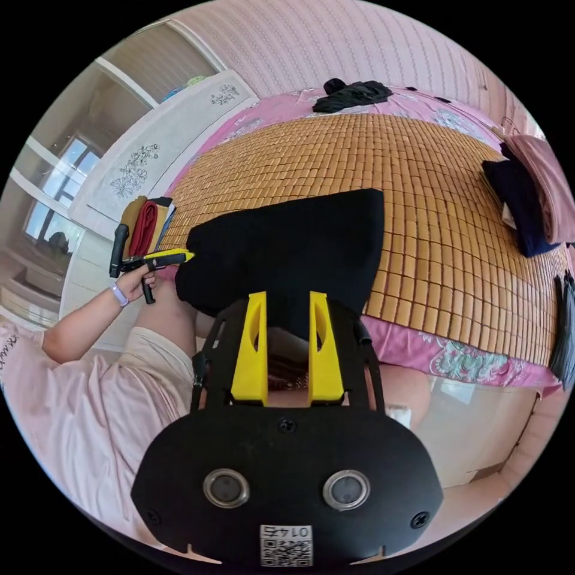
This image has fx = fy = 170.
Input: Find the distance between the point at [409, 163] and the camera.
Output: Approximately 33.6 centimeters
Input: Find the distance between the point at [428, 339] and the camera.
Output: Approximately 24.0 centimeters
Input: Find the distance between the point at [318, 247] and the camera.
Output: Approximately 33.0 centimeters
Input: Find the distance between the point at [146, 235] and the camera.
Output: Approximately 61.0 centimeters
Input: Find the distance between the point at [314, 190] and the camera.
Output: Approximately 41.0 centimeters
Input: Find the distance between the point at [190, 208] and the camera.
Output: Approximately 66.5 centimeters
